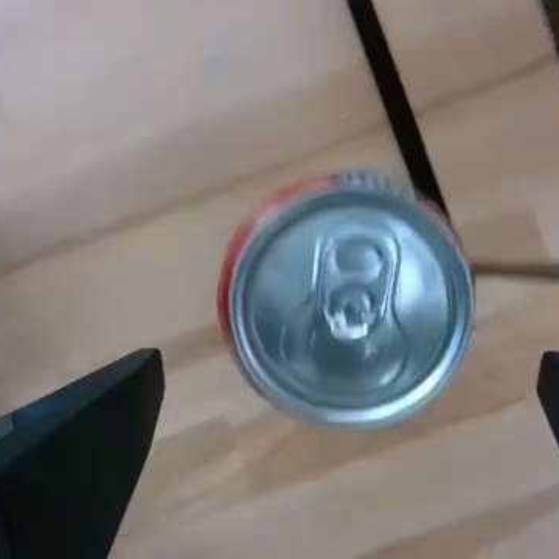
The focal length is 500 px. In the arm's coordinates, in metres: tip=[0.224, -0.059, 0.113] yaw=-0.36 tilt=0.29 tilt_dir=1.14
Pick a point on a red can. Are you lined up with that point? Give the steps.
Red can: pixel (347, 317)
Going straight down, the gripper lands at: (352, 369)
Error right in the image ≈ -0.002 m
Error up in the image ≈ 0.011 m
Image right, in the arm's axes = (cos(yaw), sin(yaw)) = (cos(-0.36), sin(-0.36)) = (0.936, -0.352)
Image up, in the arm's axes = (-sin(yaw), cos(yaw)) = (0.352, 0.936)
Move = error right * image right + error up * image up = -0.002 * (0.936, -0.352) + 0.011 * (0.352, 0.936) = (0.002, 0.011) m
Goal = tip + move = (0.224, -0.059) + (0.002, 0.011) = (0.226, -0.048) m
Length of the move = sqrt(0.002^2 + 0.011^2) = 0.011 m
Lined up (within 0.02 m)? 0.011 < 0.02, so yes
